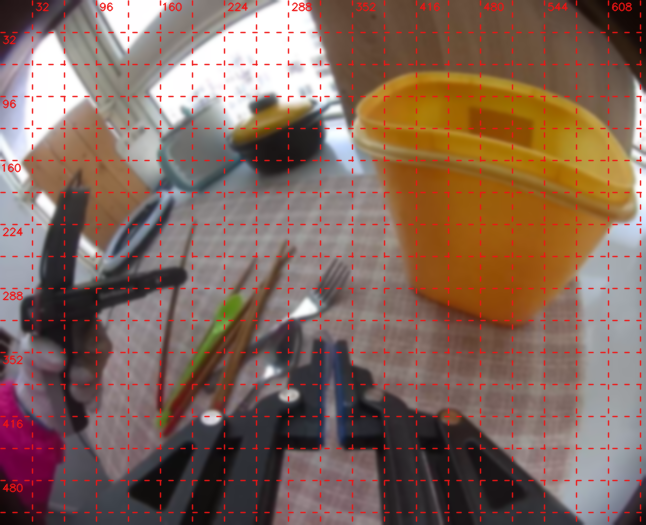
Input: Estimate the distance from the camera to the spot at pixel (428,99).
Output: approx. 0.128 metres
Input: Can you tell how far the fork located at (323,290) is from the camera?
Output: approx. 0.221 metres
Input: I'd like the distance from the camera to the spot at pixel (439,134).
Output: approx. 0.066 metres
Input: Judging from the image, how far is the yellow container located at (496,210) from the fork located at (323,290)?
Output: approx. 0.164 metres
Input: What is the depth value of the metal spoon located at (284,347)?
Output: approx. 0.199 metres
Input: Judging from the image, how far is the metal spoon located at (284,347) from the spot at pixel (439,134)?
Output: approx. 0.184 metres
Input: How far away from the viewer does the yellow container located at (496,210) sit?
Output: approx. 0.076 metres
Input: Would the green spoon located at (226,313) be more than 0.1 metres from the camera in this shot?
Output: yes
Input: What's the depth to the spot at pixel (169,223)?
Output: approx. 0.432 metres
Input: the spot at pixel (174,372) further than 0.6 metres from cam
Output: no
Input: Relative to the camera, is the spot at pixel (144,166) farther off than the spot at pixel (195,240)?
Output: yes
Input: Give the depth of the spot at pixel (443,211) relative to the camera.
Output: approx. 0.096 metres
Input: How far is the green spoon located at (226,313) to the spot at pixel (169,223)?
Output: approx. 0.332 metres
